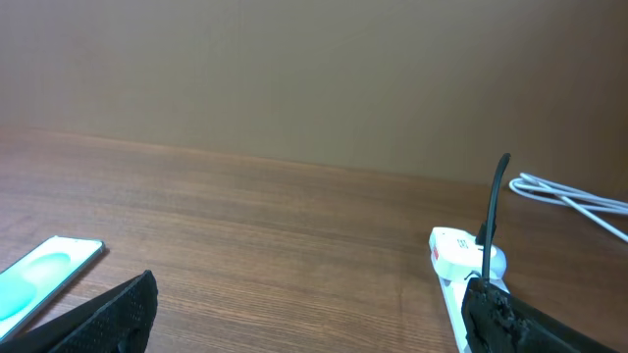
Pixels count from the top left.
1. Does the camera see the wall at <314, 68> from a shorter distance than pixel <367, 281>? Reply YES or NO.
NO.
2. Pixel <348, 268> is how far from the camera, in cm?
37 cm.
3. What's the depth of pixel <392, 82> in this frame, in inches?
22 in.
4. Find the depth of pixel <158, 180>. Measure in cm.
53 cm.
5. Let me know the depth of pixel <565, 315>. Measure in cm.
33 cm.
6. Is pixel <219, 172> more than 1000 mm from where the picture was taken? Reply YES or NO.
NO.
